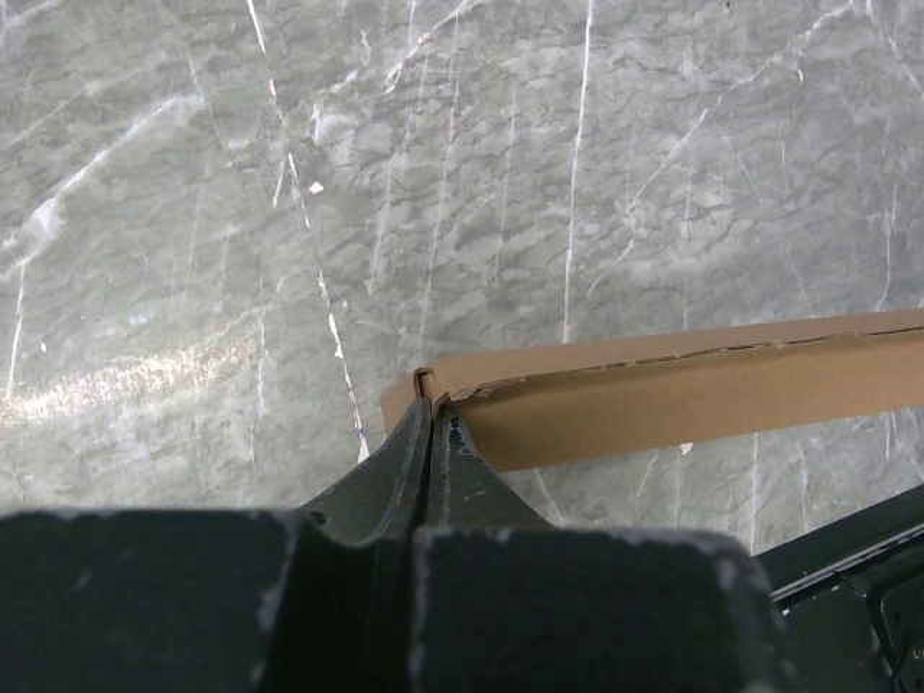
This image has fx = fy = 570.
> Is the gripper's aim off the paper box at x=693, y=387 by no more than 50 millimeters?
No
